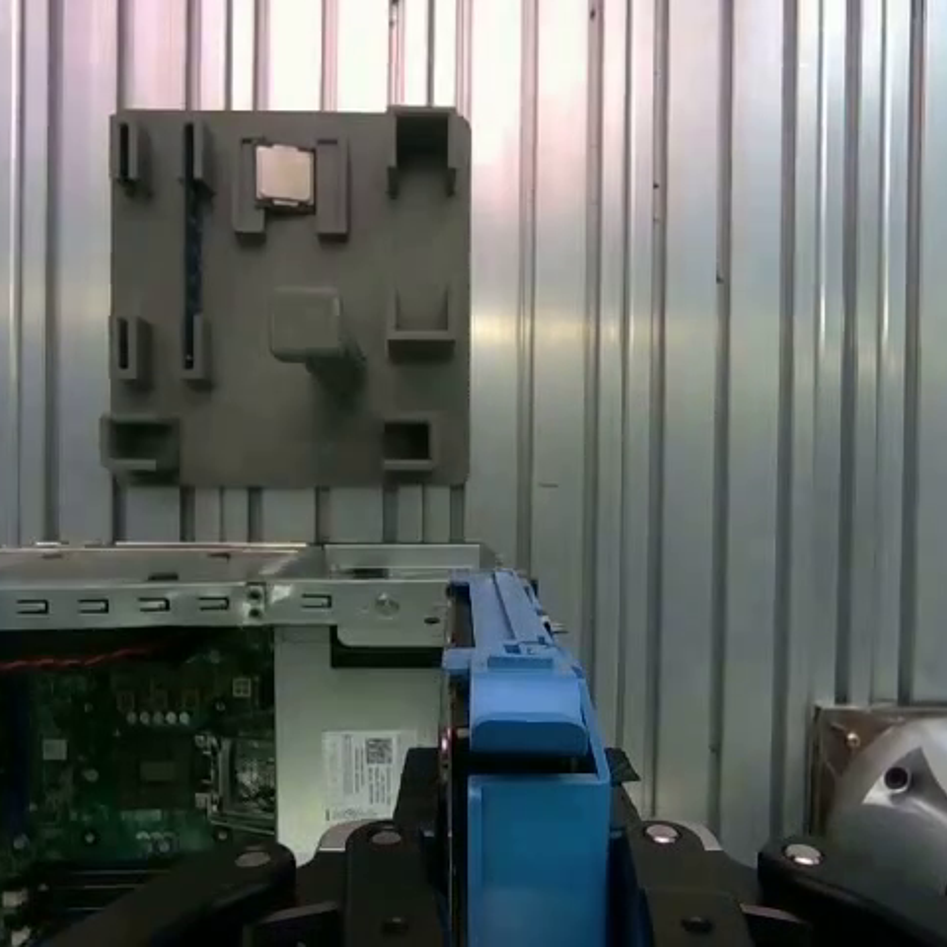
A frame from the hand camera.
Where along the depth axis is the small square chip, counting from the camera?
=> About 44.5 cm.
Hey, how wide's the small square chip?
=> About 3.2 cm.
